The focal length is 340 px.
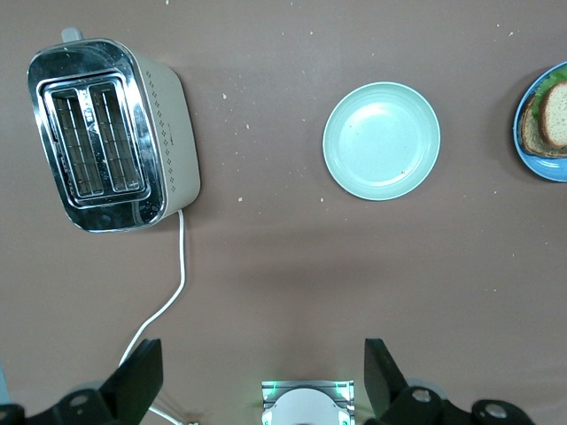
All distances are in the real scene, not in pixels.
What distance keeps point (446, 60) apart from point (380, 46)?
4.48 inches

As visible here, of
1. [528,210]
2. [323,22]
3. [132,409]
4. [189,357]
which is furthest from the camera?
[189,357]

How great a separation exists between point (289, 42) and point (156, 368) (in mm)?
563

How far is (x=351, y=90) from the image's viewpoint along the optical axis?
588 millimetres

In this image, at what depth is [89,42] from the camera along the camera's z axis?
1.389 ft

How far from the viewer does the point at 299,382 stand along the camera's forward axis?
2.387ft

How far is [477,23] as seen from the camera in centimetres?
55.4

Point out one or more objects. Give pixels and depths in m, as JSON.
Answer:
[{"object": "toaster", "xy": [111, 133], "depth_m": 0.461}, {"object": "sandwich", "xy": [547, 118], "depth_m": 0.533}, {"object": "blue plate", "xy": [536, 159], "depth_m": 0.588}, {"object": "pale green plate", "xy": [381, 141], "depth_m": 0.599}]

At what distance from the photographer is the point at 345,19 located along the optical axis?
56.3 cm

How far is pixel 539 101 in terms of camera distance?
55.1cm

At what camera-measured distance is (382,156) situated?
0.605 meters

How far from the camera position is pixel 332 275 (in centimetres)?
66.7

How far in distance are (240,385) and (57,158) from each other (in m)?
0.566

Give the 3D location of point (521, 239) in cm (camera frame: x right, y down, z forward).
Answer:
(43.5, 4.3, 63.0)

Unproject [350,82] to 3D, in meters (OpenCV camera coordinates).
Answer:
(0.110, -0.228, 0.585)

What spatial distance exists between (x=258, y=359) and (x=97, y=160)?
497 millimetres

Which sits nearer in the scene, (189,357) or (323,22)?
(323,22)

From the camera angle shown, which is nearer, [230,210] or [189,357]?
[230,210]
